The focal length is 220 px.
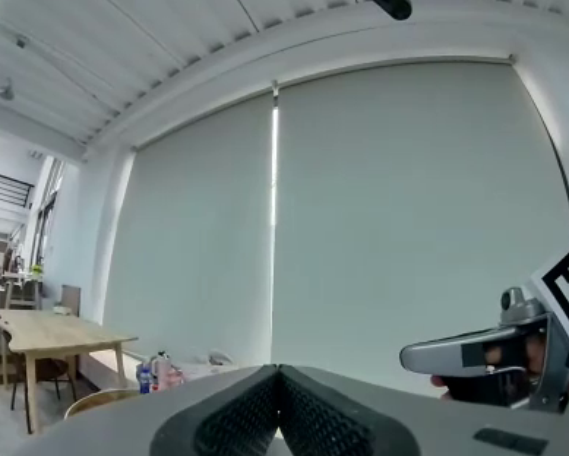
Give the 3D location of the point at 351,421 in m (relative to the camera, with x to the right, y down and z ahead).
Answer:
(0.024, 0.066, 0.058)

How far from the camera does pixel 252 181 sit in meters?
1.435

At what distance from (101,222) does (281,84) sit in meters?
2.042

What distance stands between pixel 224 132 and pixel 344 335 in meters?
1.640

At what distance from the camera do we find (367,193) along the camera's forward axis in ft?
3.731

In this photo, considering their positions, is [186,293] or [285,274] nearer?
[285,274]

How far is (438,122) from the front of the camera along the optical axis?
1.087 metres

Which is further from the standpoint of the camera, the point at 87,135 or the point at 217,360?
the point at 87,135

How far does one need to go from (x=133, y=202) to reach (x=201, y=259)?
45.19 inches

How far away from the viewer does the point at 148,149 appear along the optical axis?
6.761 ft

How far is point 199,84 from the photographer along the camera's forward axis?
1.641 m

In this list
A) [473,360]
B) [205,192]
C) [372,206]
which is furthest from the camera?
[205,192]

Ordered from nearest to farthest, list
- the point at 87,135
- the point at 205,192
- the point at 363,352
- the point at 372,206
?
the point at 363,352, the point at 372,206, the point at 205,192, the point at 87,135

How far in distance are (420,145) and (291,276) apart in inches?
39.89

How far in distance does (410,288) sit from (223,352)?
1.132 m

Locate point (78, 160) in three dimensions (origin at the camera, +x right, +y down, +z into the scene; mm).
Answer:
(-2786, -1023, 2326)

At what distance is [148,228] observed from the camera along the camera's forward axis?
5.707 feet

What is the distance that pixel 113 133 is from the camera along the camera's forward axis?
207.2 centimetres

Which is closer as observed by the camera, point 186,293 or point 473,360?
point 473,360

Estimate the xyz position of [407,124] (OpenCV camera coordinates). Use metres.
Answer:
(0.700, -0.605, 1.149)

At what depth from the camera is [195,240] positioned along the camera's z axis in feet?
4.904

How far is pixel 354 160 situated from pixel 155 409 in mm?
1316

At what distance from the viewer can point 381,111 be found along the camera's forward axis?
4.030ft
